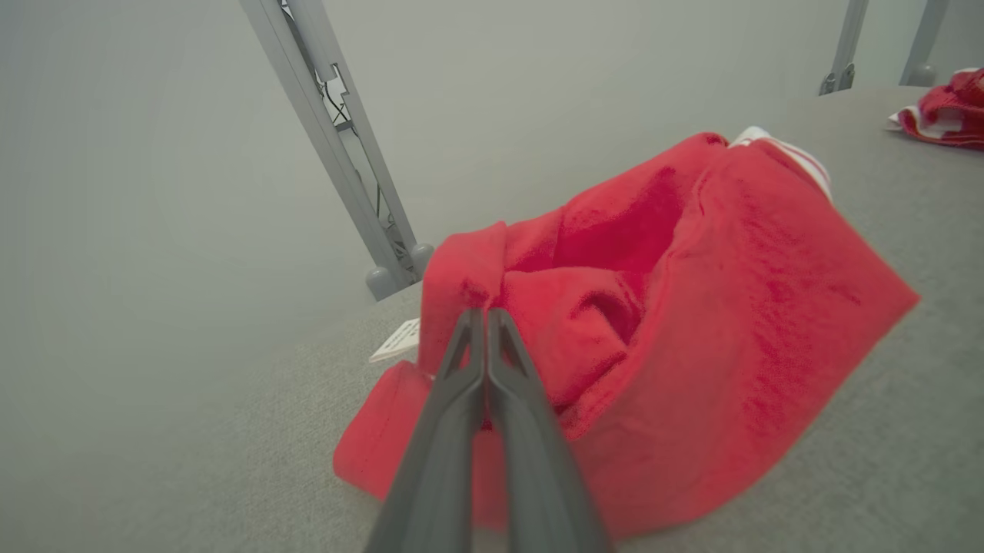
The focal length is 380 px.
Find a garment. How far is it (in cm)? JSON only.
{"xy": [698, 294], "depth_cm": 11.0}
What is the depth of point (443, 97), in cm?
49.2
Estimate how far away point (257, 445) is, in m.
0.208
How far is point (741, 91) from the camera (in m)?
0.704
